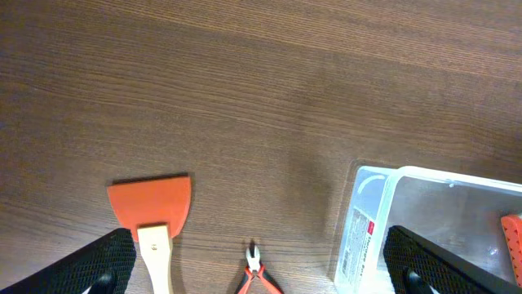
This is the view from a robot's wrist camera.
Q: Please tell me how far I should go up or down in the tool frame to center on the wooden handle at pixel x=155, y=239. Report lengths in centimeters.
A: It's 16.1 centimeters down.
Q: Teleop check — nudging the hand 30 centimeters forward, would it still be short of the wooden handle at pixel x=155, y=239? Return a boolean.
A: false
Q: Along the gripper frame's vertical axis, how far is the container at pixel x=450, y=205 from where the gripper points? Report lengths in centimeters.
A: It's 14.7 centimeters down.
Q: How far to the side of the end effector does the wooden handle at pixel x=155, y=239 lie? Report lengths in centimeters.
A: 12.5 centimeters left or so.
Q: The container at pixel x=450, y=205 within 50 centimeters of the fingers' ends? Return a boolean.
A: true
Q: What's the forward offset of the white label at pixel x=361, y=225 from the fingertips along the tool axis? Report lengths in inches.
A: Approx. 5.8 inches.
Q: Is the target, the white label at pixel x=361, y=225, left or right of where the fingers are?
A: I'm going with right.
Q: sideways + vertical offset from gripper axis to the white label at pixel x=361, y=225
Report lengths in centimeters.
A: It's 10.7 centimeters right and 12.7 centimeters down.
